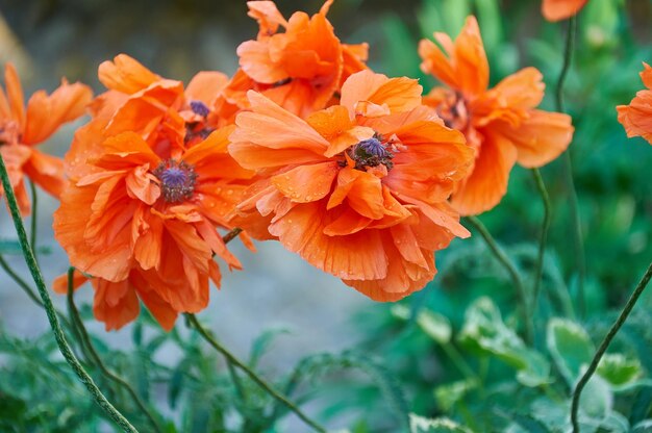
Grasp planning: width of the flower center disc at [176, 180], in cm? about 2.0 centimeters
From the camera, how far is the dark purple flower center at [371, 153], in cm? about 56.1 centimeters
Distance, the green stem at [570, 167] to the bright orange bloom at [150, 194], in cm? about 28.4 centimeters
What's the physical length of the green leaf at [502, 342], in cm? about 7.0 centimeters
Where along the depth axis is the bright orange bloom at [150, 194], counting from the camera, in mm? about 575 millimeters
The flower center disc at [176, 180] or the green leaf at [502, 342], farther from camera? the green leaf
